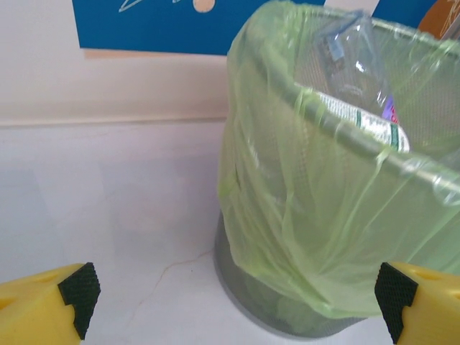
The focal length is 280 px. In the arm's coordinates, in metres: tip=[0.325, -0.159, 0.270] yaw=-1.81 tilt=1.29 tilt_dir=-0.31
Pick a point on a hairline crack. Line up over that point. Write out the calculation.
Hairline crack: pixel (166, 268)
Spot straight below the gripper: below the picture
Offset right in the picture: about -0.031 m
Offset up in the picture: about 0.133 m
Picture right, in the arm's axes = (cos(yaw), sin(yaw)) = (cos(-1.81), sin(-1.81)) = (-0.237, -0.972)
Picture up, in the arm's axes = (-sin(yaw), cos(yaw)) = (0.972, -0.237)
Move = offset right * picture right + offset up * picture up = -0.031 * (-0.237, -0.972) + 0.133 * (0.972, -0.237) = (0.137, -0.001) m
Target = tip + move = (0.325, -0.159) + (0.137, -0.001) = (0.462, -0.160) m
Length of the move = sqrt(0.137^2 + (-0.001)^2) = 0.137 m
Lined up before the move (within 0.02 m)? 0.137 >= 0.02, so no
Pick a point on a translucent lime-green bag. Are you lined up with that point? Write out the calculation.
Translucent lime-green bag: pixel (302, 216)
Spot straight below the gripper: below the picture
Offset right in the picture: about 0.049 m
Offset up in the picture: about 0.061 m
Picture right, in the arm's axes = (cos(yaw), sin(yaw)) = (cos(-1.81), sin(-1.81)) = (-0.237, -0.972)
Picture up, in the arm's axes = (-sin(yaw), cos(yaw)) = (0.972, -0.237)
Move = offset right * picture right + offset up * picture up = 0.049 * (-0.237, -0.972) + 0.061 * (0.972, -0.237) = (0.048, -0.062) m
Target = tip + move = (0.325, -0.159) + (0.048, -0.062) = (0.373, -0.221) m
Length of the move = sqrt(0.048^2 + (-0.062)^2) = 0.078 m
Lined up (within 0.02 m)? 0.078 >= 0.02, so no
